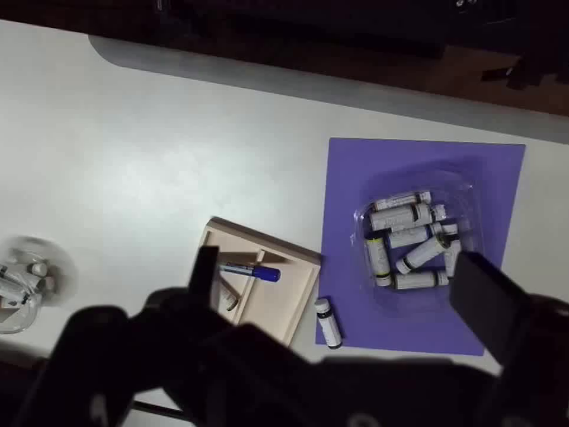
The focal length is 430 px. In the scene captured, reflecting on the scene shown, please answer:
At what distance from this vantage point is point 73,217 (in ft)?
2.181

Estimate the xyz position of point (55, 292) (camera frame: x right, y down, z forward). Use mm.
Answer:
(-383, 132, 704)

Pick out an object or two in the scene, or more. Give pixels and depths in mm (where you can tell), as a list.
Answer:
- purple mat [414,153]: 620 mm
- blue-capped marker [251,270]: 632 mm
- tray [267,239]: 655 mm
- table [159,136]: 624 mm
- partly hidden vial [228,296]

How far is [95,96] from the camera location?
2.010 ft

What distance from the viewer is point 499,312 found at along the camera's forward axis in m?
0.134

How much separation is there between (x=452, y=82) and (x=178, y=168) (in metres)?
1.054

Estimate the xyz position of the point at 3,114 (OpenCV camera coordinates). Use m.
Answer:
(-0.419, -0.148, 0.624)

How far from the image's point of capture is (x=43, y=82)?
0.610m

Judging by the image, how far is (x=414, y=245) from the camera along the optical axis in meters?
0.634

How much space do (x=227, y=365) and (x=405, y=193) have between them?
0.574 m

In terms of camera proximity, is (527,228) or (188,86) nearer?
(188,86)

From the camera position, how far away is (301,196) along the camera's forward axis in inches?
25.17

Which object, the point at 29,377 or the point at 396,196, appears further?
the point at 29,377

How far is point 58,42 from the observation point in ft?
1.957

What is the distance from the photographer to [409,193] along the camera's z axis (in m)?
0.625

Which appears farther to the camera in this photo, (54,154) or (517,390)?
(54,154)

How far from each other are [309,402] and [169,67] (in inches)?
23.88

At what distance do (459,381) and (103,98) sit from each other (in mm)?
632
